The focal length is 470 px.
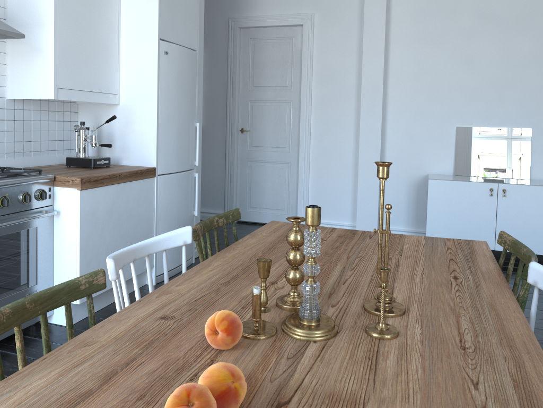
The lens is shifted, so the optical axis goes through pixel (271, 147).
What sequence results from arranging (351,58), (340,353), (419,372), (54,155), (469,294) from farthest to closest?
(351,58)
(54,155)
(469,294)
(340,353)
(419,372)

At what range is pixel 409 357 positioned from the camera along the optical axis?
1025 mm

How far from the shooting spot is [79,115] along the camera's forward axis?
361cm

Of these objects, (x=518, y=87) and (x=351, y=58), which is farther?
(x=351, y=58)

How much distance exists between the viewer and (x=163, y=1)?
11.2 ft

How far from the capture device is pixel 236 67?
557 cm

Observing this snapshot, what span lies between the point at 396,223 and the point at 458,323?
399cm

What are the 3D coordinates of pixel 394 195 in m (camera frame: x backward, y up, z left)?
(-5.07, -0.52, -1.34)

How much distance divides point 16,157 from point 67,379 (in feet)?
8.42

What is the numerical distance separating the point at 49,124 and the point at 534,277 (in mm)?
3133

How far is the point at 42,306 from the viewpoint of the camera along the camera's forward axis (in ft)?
3.53

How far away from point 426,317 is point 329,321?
0.28 m

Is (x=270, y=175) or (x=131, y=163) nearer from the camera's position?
(x=131, y=163)

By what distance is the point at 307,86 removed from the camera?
5.31 meters

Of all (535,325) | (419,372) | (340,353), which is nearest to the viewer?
(419,372)

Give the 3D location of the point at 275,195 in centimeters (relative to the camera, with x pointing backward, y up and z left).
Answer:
(-557, -56, -5)

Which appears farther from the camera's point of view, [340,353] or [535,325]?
[535,325]

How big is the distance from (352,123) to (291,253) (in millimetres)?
4035

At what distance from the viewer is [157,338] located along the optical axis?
42.6 inches

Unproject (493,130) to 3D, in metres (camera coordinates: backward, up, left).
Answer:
(-4.73, 0.17, -2.25)

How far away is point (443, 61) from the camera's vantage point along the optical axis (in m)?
4.86

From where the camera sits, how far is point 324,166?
5.31 meters

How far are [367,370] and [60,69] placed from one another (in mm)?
2639
